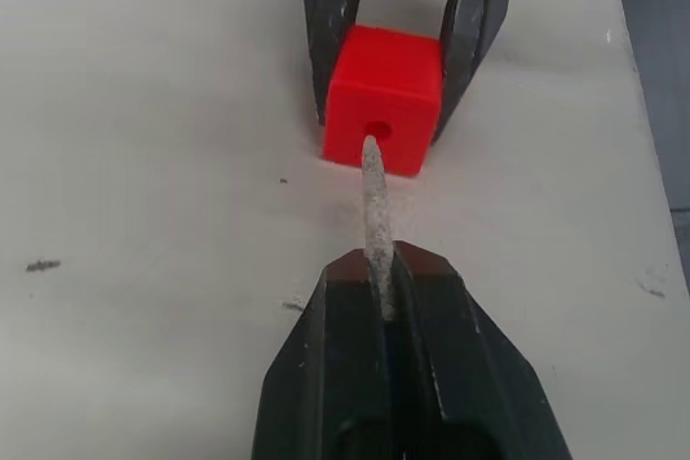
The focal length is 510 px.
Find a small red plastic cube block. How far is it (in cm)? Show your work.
Pixel: (384, 88)
Edges: (328, 89), (440, 111)
Size in the image = √((440 - 328)² + (111 - 89)²) = 114 px
Real size ≈ 3.1 cm
Depth = focal length × real size / size in the image = 510 × 3.1 / 114 = 13.9 cm
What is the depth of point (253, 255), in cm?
13.9
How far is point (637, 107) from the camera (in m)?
0.189
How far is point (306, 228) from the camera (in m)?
0.146
